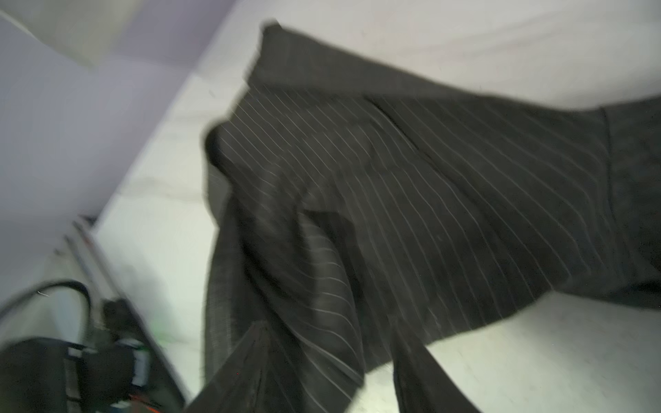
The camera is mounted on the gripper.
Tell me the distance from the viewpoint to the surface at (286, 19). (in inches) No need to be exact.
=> Seen from the camera, the surface at (286, 19) lies at a depth of 15 in.
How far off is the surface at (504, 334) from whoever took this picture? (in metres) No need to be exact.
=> The camera is separated from the surface at (504, 334) by 0.19 m.
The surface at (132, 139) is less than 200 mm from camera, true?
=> No
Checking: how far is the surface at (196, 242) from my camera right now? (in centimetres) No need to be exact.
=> From the lens, the surface at (196, 242) is about 33 cm away.
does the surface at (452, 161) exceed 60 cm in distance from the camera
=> No
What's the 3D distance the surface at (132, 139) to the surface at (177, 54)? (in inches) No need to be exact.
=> The distance of the surface at (132, 139) from the surface at (177, 54) is about 7 in.
